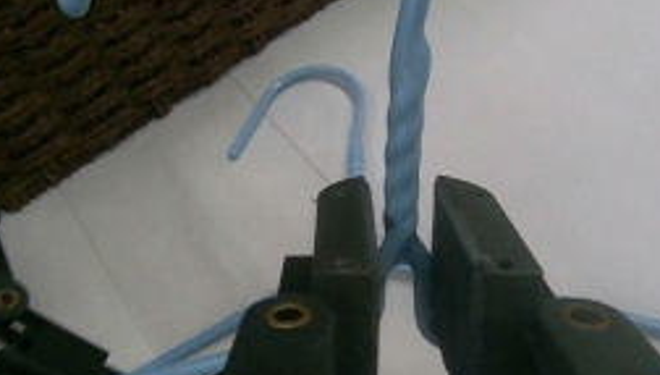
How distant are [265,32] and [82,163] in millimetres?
102

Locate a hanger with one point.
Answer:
(404, 132)

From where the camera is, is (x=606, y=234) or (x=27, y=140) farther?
(x=27, y=140)

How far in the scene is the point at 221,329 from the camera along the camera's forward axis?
8.14 inches

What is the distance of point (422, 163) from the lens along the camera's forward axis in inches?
9.17

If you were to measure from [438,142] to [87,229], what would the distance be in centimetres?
15.1

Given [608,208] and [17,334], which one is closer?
[17,334]

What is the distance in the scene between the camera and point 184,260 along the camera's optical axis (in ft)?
0.743

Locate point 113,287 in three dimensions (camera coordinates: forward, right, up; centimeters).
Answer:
(22.6, -8.5, -3.9)

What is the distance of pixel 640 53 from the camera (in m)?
0.243

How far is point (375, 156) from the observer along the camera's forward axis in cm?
23.8

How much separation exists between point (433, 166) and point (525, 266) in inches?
6.24

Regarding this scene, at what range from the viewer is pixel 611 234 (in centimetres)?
20.5

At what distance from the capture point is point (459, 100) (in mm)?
245

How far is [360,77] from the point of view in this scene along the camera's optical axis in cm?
26.0

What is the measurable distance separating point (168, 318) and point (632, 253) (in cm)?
17.2

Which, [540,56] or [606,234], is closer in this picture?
[606,234]

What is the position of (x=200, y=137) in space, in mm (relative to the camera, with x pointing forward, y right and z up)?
(257, -57, 22)
